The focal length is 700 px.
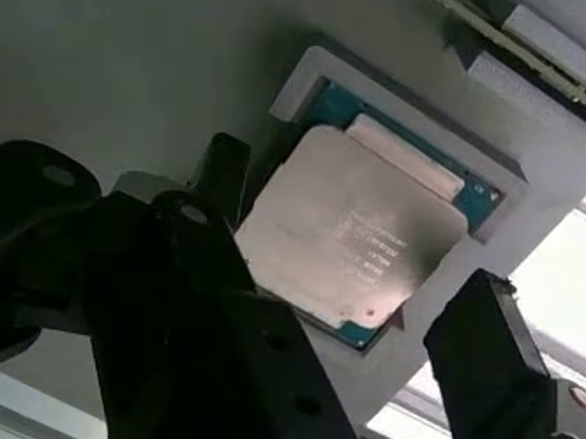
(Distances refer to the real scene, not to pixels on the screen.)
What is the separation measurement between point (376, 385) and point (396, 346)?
1.6 cm

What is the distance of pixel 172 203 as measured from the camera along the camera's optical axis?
0.112 m

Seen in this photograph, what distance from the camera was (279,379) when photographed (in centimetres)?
7.8

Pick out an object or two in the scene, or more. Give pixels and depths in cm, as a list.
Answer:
- cpu [345,230]: 15.8 cm

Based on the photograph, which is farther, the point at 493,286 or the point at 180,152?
the point at 180,152

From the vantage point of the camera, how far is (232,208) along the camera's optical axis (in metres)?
0.123

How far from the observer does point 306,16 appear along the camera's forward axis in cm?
15.1

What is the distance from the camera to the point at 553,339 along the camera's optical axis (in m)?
0.193

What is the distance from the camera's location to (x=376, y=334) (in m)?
0.176

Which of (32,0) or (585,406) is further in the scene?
(32,0)

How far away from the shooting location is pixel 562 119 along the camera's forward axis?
0.438 ft

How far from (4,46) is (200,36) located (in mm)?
45

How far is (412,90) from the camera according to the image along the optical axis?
0.512 ft

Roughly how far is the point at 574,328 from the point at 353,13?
0.350 feet

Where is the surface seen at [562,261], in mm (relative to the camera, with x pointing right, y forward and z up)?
(71, 181, -11)

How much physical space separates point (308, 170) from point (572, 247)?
0.076m

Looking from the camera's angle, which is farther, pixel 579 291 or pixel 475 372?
pixel 579 291

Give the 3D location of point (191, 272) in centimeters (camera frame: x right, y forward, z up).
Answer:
(-1.4, 9.6, -0.7)
